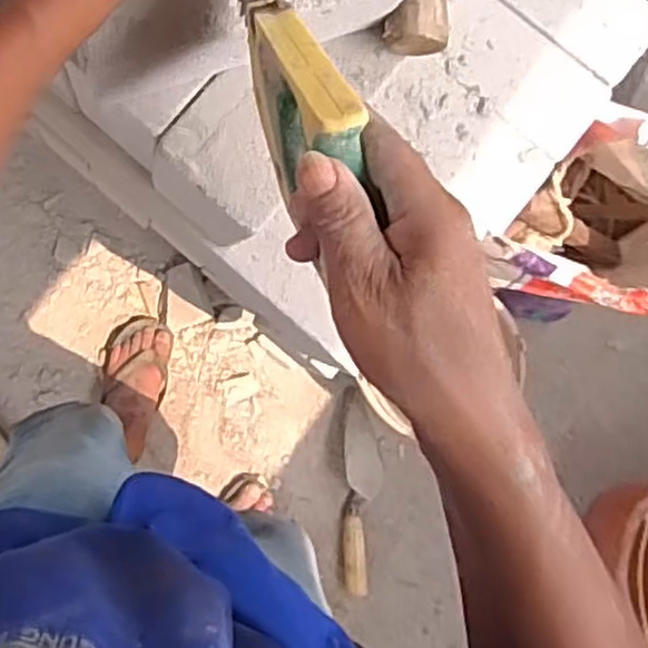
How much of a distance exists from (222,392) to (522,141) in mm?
728

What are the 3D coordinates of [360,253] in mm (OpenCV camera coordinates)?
(12, -31, 319)

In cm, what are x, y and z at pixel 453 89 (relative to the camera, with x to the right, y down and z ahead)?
(12.9, -24.4, 78.8)

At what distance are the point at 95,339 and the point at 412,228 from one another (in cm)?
106.6

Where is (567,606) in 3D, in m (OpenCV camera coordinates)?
(0.084, 0.098, 0.339)

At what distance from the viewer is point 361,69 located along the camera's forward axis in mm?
562

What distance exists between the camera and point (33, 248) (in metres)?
1.260

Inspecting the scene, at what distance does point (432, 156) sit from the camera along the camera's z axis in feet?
2.545

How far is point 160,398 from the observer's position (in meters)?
1.305

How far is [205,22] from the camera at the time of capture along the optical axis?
1.444ft

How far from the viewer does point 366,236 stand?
32.1 cm

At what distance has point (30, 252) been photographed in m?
1.259

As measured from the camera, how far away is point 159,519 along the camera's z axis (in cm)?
53.9

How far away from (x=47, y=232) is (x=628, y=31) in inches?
36.21

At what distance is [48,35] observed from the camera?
0.351m
